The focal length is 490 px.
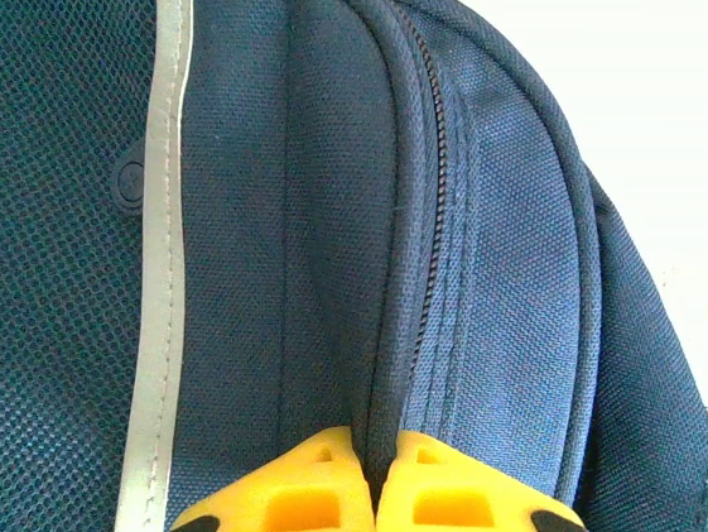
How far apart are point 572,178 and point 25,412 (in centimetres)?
12.8

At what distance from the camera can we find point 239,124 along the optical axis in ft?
0.34

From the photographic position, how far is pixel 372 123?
3.38 inches

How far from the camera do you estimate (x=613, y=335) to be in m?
0.11

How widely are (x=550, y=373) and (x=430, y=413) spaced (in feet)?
0.10

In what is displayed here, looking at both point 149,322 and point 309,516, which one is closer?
point 309,516

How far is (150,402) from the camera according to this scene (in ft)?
0.34

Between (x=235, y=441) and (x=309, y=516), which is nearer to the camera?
(x=309, y=516)

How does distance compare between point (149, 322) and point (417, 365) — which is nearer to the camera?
point (417, 365)

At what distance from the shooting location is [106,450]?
4.02 inches

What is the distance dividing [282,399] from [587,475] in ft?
0.24

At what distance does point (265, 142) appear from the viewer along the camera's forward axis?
0.343 ft

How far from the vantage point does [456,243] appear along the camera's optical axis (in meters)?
0.09

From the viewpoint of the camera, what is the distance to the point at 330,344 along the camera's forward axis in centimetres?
9.8

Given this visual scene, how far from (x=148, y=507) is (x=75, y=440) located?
21 millimetres

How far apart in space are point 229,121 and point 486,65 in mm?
57

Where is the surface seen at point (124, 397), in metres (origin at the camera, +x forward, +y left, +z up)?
(0.105, 0.049, -0.028)

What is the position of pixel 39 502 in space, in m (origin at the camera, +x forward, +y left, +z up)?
(0.097, 0.062, -0.047)

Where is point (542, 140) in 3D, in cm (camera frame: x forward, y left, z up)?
(10.8, -4.2, 2.8)

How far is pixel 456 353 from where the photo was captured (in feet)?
0.30

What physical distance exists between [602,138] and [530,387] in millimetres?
450
